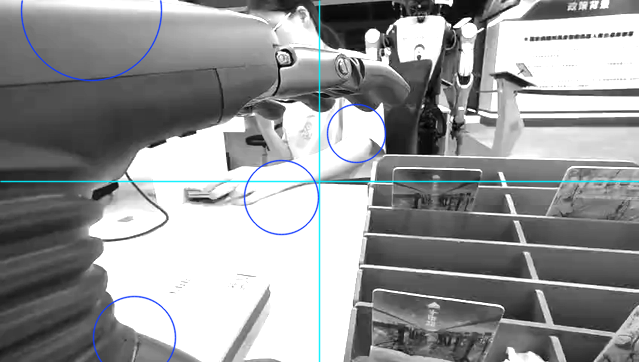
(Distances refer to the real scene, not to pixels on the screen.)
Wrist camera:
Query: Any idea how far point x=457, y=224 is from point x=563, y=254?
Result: 5.6 centimetres
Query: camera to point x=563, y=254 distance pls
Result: 17.9 centimetres
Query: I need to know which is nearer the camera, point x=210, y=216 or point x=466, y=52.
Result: Point x=210, y=216
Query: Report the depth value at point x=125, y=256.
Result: 37.3 centimetres
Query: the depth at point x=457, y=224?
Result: 20.9 centimetres
